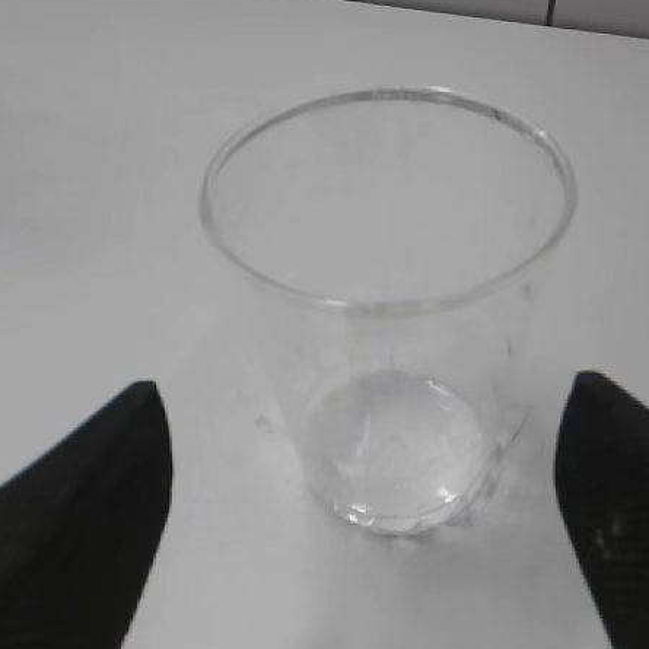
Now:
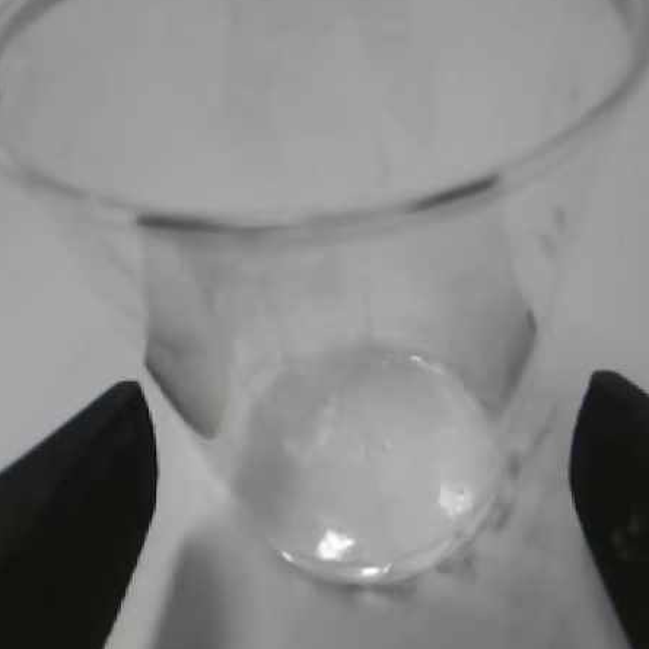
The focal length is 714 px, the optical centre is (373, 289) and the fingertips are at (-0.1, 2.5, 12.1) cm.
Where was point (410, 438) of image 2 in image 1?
[423, 436]
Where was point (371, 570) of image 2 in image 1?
[399, 523]
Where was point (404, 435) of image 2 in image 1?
[419, 434]
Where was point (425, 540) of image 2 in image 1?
[437, 504]
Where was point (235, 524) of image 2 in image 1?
[300, 487]
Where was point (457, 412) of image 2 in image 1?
[457, 419]
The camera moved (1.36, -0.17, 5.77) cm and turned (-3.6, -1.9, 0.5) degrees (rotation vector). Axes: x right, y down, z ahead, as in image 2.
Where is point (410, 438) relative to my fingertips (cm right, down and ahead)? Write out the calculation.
Same point in image 1: (423, 436)
Lens distortion: small
Corrected for the turn = (423, 436) rotated by (3.6, 1.9, -0.5) degrees = (447, 390)
Parallax in y = 390 - 438 = -48 px
Pixels from centre = 390 - 289 = 101 px
Depth = (focal length × move down - pixels from centre × move ahead) / parallax = (714 × (-0.17) - 101 × 5.77) / (-48) = (-121.38 - 582.77) / (-48) = -704.15 / (-48) = 14.7 cm
Right of the camera = (x - centre x) × depth / focal length = (410 - 373) × 14.7 / 714 = 0.8 cm
Down from the camera = (y - centre y) × depth / focal length = (438 - 289) × 14.7 / 714 = 3.1 cm
Offset = (right, down, depth) - fingertips = (0.8, 3.1, 14.7) - (-0.1, 2.5, 12.1) = (0.9, 0.6, 2.6) cm
Would the fingertips close on that exact spot? no
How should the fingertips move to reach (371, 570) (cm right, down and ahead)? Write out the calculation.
Same point in image 1: (399, 523)
Lens distortion: small
Corrected for the turn = (399, 523) rotated by (3.6, 1.9, -0.5) degrees = (424, 474)
Parallax in y = 474 - 570 = -96 px
Pixels from centre = 474 - 289 = 185 px
Depth = (focal length × move down - pixels from centre × move ahead) / parallax = (714 × (-0.17) - 185 × 5.77) / (-96) = (-121.38 - 1067.45) / (-96) = -1188.83 / (-96) = 12.4 cm
Right of the camera = (x - centre x) × depth / focal length = (371 - 373) × 12.4 / 714 = 0.0 cm
Down from the camera = (y - centre y) × depth / focal length = (570 - 289) × 12.4 / 714 = 4.9 cm
Offset = (right, down, depth) - fingertips = (0.0, 4.9, 12.4) - (-0.1, 2.5, 12.1) = (0.1, 2.4, 0.3) cm
Would the fingertips close on that exact spot? no
